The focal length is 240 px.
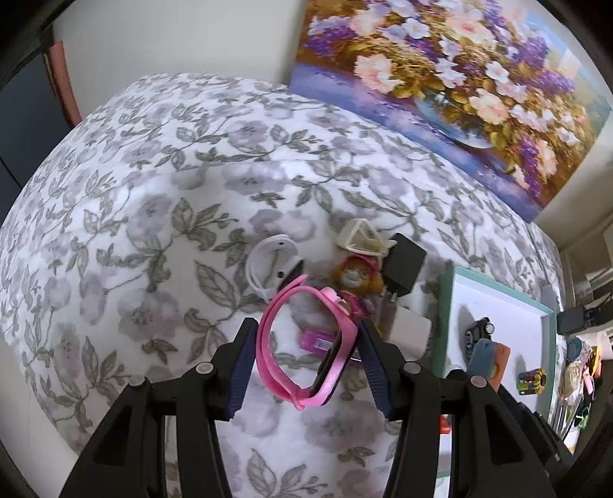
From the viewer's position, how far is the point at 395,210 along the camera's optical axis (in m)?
0.28

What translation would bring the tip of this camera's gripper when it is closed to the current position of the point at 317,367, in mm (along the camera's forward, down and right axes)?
(63, 56, 11)

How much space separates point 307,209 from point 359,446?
0.25 metres

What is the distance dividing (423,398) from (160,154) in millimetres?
379

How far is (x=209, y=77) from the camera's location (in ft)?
1.25

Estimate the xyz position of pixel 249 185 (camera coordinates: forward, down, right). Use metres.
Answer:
(0.261, -0.092, -0.066)

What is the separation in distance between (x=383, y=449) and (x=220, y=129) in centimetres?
45.4

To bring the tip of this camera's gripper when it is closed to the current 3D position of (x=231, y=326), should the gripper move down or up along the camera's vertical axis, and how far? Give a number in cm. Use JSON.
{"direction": "down", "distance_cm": 2.1}

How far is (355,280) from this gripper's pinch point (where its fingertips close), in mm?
82

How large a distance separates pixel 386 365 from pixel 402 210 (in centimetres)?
24.6

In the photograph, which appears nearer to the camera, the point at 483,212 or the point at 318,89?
the point at 483,212

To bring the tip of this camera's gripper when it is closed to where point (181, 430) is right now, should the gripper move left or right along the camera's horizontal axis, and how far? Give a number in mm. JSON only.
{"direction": "left", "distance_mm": 33}

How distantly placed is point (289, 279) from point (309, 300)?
3.6 cm

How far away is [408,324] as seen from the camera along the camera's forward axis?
0.632ft

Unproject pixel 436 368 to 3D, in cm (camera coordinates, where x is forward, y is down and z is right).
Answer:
(18.8, 10.3, 12.8)

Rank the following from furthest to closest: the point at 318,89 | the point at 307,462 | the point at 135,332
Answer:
the point at 318,89 > the point at 135,332 > the point at 307,462

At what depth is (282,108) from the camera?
1.110ft

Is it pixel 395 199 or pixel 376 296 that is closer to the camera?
pixel 376 296

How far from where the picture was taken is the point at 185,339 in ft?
0.60

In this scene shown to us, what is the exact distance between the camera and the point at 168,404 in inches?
2.39

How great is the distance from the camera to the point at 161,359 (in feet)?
0.56

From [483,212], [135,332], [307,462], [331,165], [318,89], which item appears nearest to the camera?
[307,462]

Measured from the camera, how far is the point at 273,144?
0.971 ft

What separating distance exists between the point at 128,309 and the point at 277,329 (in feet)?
0.51

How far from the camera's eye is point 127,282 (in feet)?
0.63

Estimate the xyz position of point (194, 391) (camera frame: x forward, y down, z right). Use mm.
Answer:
(61, 41, -35)
